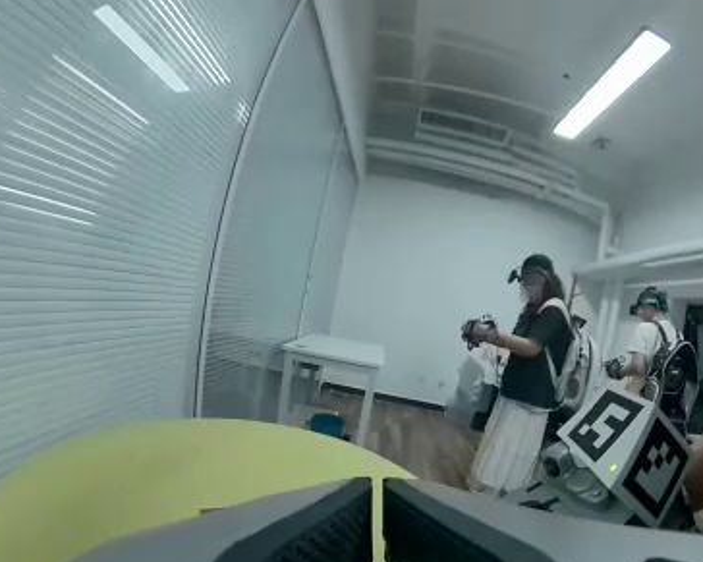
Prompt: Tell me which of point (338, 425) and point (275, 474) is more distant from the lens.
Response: point (338, 425)

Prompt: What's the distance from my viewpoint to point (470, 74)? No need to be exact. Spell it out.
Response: eight feet

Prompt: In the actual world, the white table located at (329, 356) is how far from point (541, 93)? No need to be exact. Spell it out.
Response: ten feet

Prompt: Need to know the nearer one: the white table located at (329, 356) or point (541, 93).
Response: the white table located at (329, 356)

